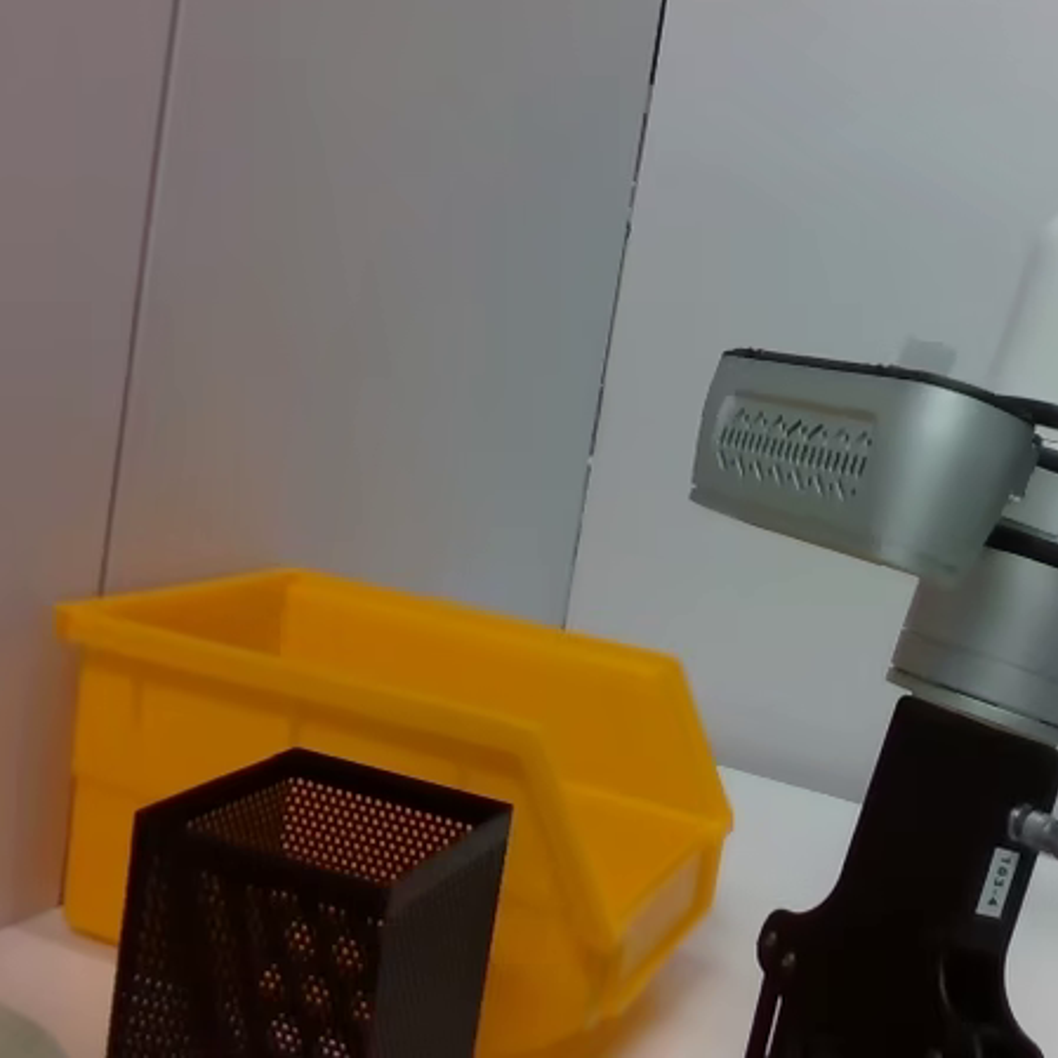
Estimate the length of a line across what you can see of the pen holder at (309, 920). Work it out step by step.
True span ≈ 9.6 cm
Edge pixels: (126, 894), (491, 937)
Span in the image = √((491 - 126)² + (937 - 894)²) = 368 px
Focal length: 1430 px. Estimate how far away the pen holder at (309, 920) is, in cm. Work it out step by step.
Distance from the camera = focal length × true span / span in the image = 1430 × 9.6 / 368 = 37.3 cm
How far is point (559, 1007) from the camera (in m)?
0.459
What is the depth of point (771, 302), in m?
0.865
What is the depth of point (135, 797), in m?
0.500
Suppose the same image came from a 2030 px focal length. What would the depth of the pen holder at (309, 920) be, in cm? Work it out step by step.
Distance from the camera = focal length × true span / span in the image = 2030 × 9.6 / 368 = 53.0 cm
